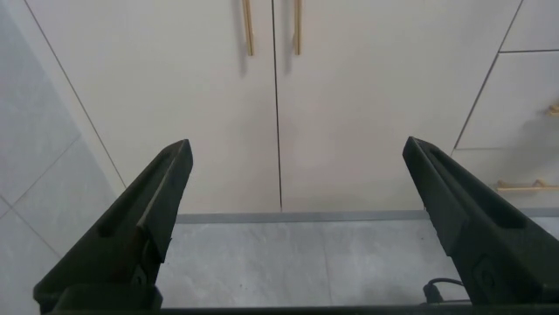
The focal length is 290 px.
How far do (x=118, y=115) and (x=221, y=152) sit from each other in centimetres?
22.1

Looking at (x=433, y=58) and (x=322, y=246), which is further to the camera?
(x=322, y=246)

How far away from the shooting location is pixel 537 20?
0.456m

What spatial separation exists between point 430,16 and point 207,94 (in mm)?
408

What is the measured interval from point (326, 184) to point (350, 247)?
232mm

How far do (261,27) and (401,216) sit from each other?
67.8cm

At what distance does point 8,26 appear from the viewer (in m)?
0.453

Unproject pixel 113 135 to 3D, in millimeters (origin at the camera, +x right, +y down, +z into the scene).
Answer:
(-354, -62, 606)

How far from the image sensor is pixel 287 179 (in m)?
0.698

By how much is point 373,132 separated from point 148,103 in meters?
0.463

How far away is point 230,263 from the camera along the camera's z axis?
784 mm

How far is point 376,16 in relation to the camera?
0.453 meters

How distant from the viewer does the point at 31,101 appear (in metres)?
0.492

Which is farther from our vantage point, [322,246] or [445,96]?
[322,246]

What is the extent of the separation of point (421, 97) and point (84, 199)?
734 mm

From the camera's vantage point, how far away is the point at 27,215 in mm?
489

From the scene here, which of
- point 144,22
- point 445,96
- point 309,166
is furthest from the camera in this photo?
point 309,166

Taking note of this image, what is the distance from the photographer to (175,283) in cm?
74.5

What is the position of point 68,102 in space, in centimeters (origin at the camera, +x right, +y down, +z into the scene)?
(-41.7, -12.2, 55.8)

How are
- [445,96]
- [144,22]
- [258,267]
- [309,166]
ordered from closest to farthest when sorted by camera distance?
[144,22] → [445,96] → [309,166] → [258,267]

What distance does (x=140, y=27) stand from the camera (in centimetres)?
46.7

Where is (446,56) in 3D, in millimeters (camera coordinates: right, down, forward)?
(299, -190, 494)

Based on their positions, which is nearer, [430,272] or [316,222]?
[430,272]
